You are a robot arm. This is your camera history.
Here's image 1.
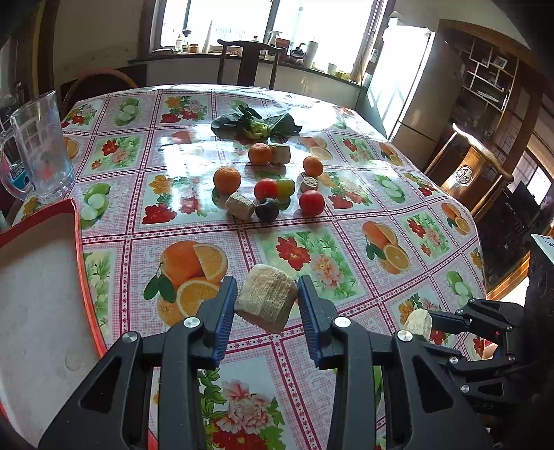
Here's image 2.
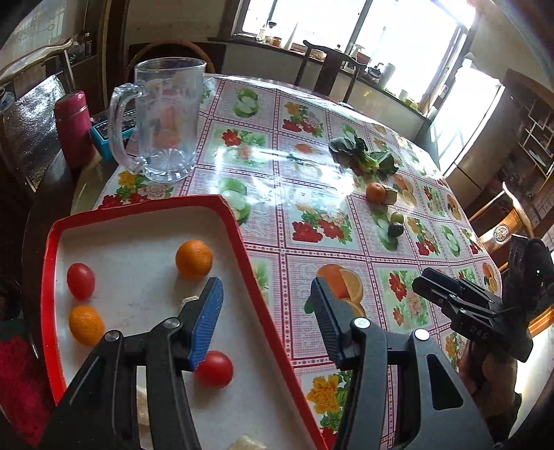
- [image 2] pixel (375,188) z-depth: 13.0 inches.
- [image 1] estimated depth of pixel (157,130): 12.9 inches.
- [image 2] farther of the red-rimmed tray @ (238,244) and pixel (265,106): Pixel (265,106).
